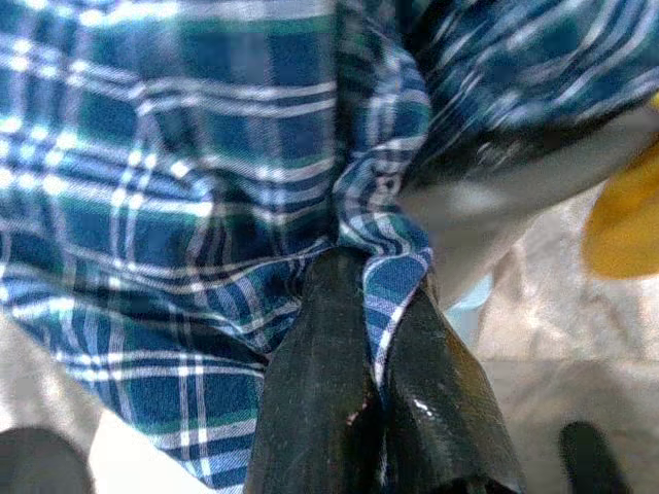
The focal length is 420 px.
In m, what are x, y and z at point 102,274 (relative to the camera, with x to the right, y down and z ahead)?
(-0.046, 0.005, 0.084)

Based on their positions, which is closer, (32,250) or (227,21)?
(227,21)

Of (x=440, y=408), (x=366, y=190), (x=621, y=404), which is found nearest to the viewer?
(x=440, y=408)

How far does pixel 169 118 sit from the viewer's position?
0.070 meters

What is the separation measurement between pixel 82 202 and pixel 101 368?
35 mm

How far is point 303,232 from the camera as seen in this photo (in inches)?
3.39

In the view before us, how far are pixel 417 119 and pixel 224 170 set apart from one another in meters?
0.038

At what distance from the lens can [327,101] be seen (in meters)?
0.071

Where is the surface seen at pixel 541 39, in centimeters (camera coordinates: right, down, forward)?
(4.5, -4.4, 8.9)

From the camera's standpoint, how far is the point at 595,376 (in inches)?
24.98

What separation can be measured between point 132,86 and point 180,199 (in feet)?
0.065

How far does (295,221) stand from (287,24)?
0.116 feet

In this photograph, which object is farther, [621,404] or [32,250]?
[621,404]

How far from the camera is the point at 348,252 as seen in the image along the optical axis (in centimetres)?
7.7

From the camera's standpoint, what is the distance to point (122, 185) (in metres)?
0.075

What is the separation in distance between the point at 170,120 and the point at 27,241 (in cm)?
4.1

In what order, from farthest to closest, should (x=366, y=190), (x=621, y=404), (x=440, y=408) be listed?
(x=621, y=404) → (x=366, y=190) → (x=440, y=408)

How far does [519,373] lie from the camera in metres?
0.648

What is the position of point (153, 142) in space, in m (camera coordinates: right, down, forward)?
(-0.031, -0.018, 0.072)

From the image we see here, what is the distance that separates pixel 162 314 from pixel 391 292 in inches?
1.98

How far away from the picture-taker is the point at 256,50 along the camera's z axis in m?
0.064

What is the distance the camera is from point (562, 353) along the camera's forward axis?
2.137 ft

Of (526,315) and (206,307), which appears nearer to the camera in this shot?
(206,307)
